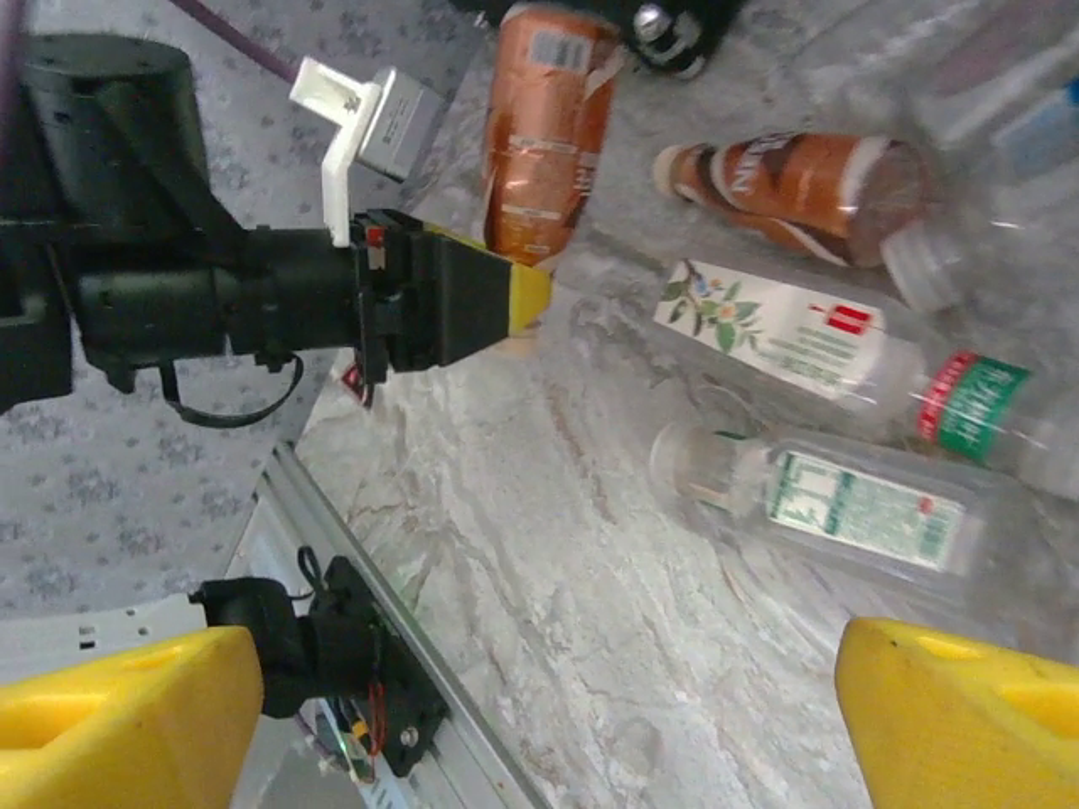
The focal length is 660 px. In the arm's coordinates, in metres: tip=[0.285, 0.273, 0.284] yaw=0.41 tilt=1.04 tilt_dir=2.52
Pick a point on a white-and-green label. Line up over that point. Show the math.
White-and-green label: at (843, 498)
Going straight down, the gripper lands at: (964, 661)
Offset right in the picture ~ -0.017 m
Offset up in the picture ~ 0.063 m
Picture right, in the arm's axes = (cos(yaw), sin(yaw)) = (cos(0.41), sin(0.41)) = (0.917, 0.399)
Picture up, in the arm's axes = (-sin(yaw), cos(yaw)) = (-0.399, 0.917)
Move = offset right * picture right + offset up * picture up = -0.017 * (0.917, 0.399) + 0.063 * (-0.399, 0.917) = (-0.041, 0.051) m
New position = tip + move = (0.285, 0.273) + (-0.041, 0.051) = (0.244, 0.324) m
Length of the move = sqrt((-0.041)**2 + 0.051**2) = 0.065 m
Lined up already (within 0.02 m)? 0.065 >= 0.02, so no
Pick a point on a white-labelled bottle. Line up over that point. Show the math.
White-labelled bottle: at (793, 329)
Going straight down, the gripper lands at: (964, 661)
Offset right in the picture ~ -0.024 m
Offset up in the picture ~ 0.141 m
Picture right, in the arm's axes = (cos(yaw), sin(yaw)) = (cos(0.41), sin(0.41)) = (0.917, 0.399)
Picture up, in the arm's axes = (-sin(yaw), cos(yaw)) = (-0.399, 0.917)
Move = offset right * picture right + offset up * picture up = -0.024 * (0.917, 0.399) + 0.141 * (-0.399, 0.917) = (-0.078, 0.120) m
New position = tip + move = (0.285, 0.273) + (-0.078, 0.120) = (0.207, 0.393) m
Length of the move = sqrt((-0.078)**2 + 0.120**2) = 0.143 m
Lined up already (within 0.02 m)? 0.143 >= 0.02, so no
